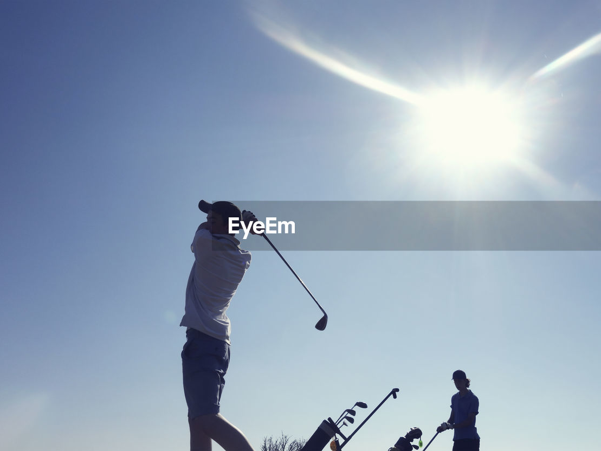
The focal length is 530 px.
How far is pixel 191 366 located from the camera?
3.24 meters

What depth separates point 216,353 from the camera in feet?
10.9

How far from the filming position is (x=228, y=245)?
11.8ft

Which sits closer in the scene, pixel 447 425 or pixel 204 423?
pixel 204 423

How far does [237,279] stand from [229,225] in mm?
382

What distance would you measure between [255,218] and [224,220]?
0.24 meters

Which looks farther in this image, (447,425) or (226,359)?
(447,425)

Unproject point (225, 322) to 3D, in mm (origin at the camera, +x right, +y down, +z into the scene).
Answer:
(-501, 653, 3557)

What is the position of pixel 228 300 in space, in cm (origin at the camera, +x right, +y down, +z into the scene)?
(-50, 52, 369)

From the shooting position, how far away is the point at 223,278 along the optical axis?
357cm

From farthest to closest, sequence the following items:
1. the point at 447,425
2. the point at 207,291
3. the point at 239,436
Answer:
1. the point at 447,425
2. the point at 207,291
3. the point at 239,436

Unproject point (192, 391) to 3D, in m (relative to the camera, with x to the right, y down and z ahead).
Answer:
(-0.64, 0.98, 3.16)

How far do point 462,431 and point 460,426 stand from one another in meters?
0.08

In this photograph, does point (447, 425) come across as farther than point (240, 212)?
Yes

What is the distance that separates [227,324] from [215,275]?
0.34 meters

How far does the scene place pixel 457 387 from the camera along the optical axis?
24.9 feet

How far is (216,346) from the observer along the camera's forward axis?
131 inches

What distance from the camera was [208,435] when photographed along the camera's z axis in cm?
306

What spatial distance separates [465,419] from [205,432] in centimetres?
522

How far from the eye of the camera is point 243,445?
2.96 meters

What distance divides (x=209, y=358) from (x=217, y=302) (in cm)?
42

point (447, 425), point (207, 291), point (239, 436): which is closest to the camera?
point (239, 436)

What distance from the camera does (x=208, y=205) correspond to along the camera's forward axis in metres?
3.87
